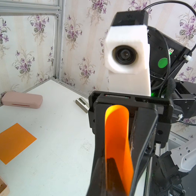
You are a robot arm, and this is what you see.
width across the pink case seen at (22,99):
7 cm.
